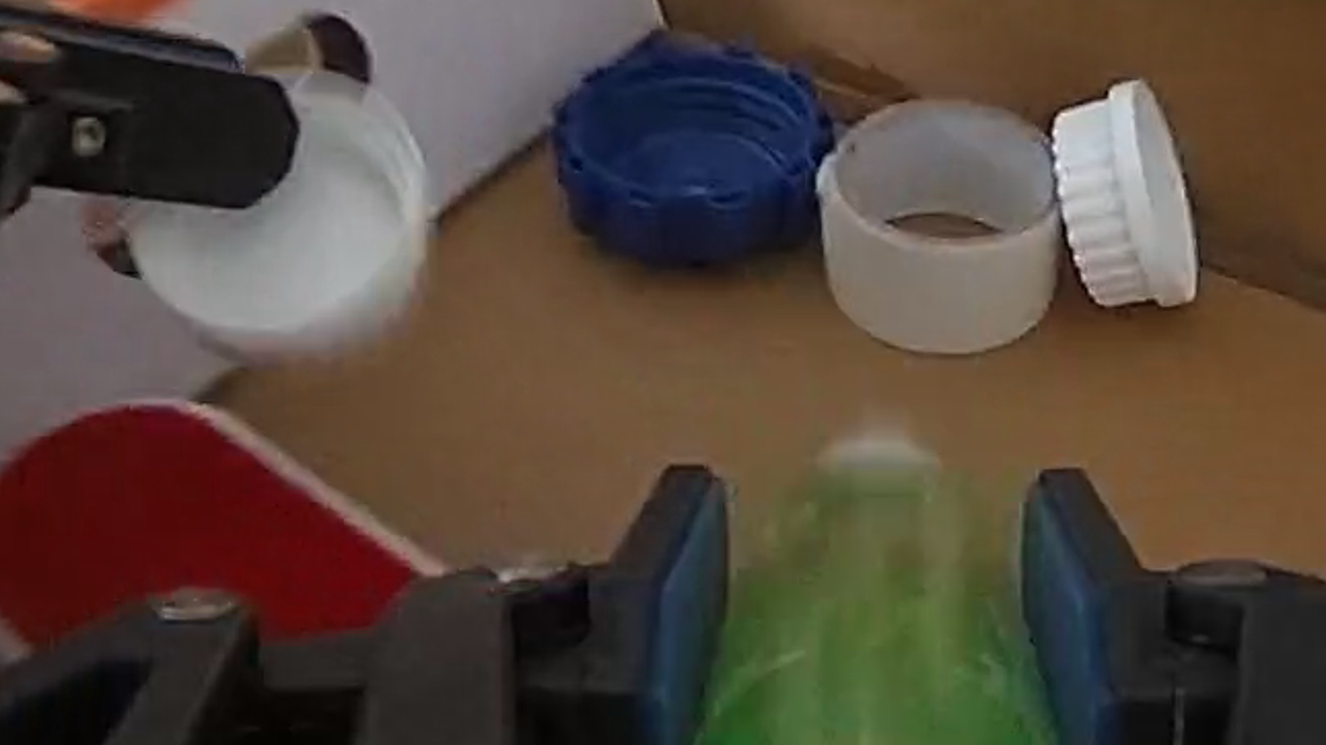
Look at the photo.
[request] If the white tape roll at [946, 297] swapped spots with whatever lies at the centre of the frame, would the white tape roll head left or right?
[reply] Left
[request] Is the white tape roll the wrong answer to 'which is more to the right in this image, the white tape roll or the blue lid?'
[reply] No
